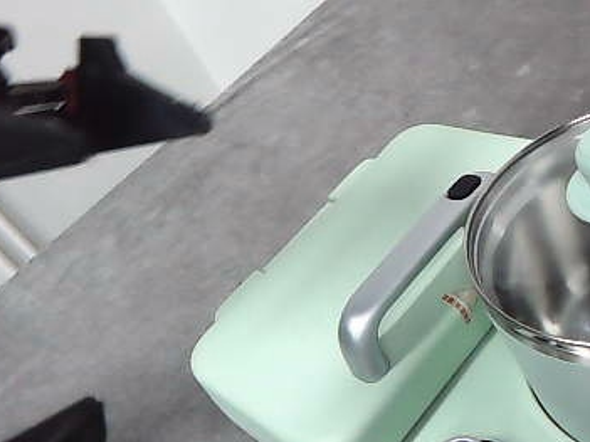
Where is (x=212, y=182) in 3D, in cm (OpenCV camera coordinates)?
(-9.1, -4.3, 85.3)

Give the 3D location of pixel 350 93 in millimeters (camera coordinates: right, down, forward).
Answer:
(62, -144, 851)

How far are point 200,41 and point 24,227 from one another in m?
0.520

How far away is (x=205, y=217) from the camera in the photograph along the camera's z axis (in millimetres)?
803

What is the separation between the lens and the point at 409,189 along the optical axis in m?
0.511

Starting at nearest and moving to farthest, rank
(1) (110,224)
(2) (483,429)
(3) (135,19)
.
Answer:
(2) (483,429) < (1) (110,224) < (3) (135,19)

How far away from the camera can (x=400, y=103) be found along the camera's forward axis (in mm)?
783

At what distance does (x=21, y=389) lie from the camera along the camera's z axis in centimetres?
73.4

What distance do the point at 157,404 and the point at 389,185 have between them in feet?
0.868

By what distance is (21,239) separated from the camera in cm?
155.7

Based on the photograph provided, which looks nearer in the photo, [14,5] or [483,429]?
[483,429]

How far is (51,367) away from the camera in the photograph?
735 mm

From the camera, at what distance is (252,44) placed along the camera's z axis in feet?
4.889

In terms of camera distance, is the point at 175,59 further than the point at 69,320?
Yes

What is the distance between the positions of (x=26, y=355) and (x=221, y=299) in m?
0.223

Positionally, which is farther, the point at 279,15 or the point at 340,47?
the point at 279,15

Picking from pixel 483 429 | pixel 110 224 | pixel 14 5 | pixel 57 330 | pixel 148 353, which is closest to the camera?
pixel 483 429

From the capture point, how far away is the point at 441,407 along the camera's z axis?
41.3 cm

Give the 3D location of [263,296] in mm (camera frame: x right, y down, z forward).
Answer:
(-21, 50, 506)

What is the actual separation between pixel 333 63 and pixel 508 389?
0.605 metres

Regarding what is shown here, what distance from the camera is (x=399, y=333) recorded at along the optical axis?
407 mm

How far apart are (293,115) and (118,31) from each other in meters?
0.817

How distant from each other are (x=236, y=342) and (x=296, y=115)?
0.438 m
